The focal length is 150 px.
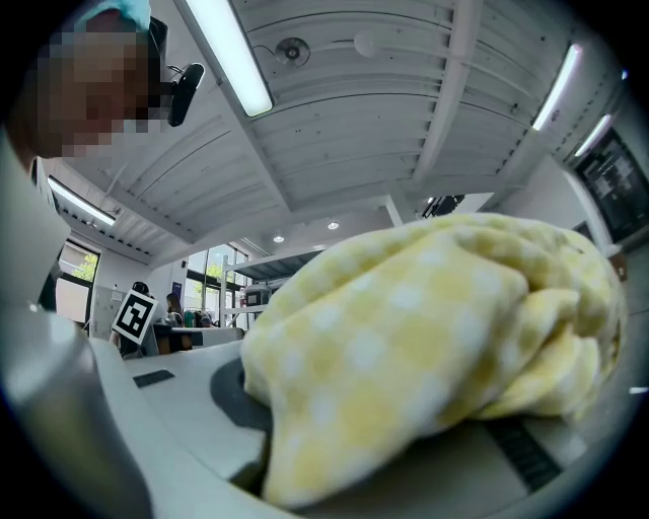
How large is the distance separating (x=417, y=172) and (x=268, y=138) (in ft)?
6.38

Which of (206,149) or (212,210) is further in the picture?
(212,210)

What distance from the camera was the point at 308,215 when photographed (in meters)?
2.13

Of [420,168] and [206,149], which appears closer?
[206,149]

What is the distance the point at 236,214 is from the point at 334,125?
185.3 centimetres

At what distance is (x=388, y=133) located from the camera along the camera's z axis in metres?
1.33

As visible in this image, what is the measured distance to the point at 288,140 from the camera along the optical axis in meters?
1.31

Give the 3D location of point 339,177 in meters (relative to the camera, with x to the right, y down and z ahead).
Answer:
(0.185, -1.047, 1.897)

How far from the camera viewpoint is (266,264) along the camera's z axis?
1420mm

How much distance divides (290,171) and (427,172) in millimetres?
1776

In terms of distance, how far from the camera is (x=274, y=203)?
2122 mm

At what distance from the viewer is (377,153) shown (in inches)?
62.16

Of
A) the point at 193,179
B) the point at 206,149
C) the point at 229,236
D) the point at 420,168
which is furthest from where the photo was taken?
the point at 229,236

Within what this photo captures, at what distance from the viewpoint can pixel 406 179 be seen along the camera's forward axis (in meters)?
2.02

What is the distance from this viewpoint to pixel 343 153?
1.55 m

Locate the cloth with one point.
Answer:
[427, 334]

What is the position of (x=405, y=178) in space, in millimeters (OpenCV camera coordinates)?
(1205, -1174, 2013)

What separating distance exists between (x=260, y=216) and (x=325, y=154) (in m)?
1.31
